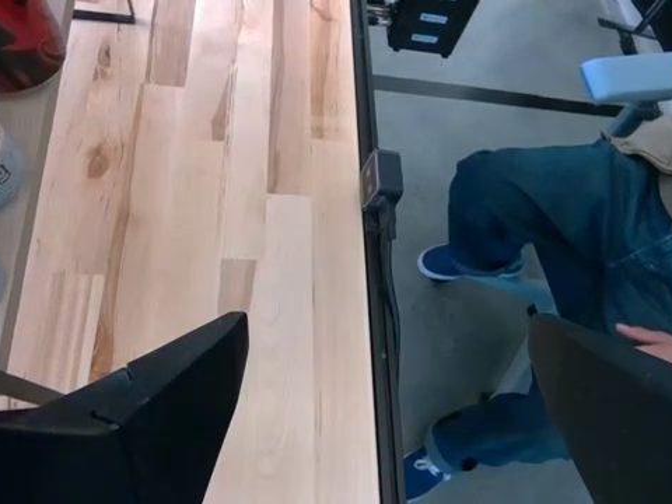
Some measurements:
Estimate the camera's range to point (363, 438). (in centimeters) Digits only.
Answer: 37.5
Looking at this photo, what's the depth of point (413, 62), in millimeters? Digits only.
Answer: 1696
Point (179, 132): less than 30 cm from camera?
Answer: No.
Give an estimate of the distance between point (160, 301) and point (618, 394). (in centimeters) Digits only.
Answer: 37.1
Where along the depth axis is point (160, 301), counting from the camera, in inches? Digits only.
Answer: 15.3
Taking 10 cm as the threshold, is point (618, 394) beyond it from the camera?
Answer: No.
